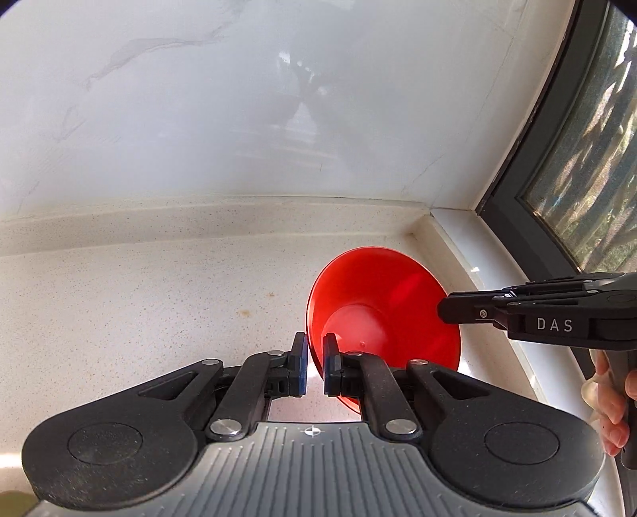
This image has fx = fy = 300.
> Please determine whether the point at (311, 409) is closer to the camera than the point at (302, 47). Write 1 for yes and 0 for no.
0
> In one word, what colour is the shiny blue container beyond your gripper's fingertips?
Red
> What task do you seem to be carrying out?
Handling a red container
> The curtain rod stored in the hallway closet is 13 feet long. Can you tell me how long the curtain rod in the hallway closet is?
The curtain rod is 13 feet long.
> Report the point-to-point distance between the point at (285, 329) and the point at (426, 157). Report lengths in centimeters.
It comes to 25.6 centimeters.
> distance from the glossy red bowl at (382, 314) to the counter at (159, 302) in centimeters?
~21.7 centimeters
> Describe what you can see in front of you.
A shiny red cup or bowl is tipped toward the camera on a pale speckled counter, just beyond the black and grey gripper. Behind it is a glossy white wall with faint grey veins, and a dark-framed window is on the right. A hand at the right edge holds a black device marked DAS.
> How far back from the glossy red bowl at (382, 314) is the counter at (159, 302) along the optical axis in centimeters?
Roughly 6.5 centimeters farther from the camera.
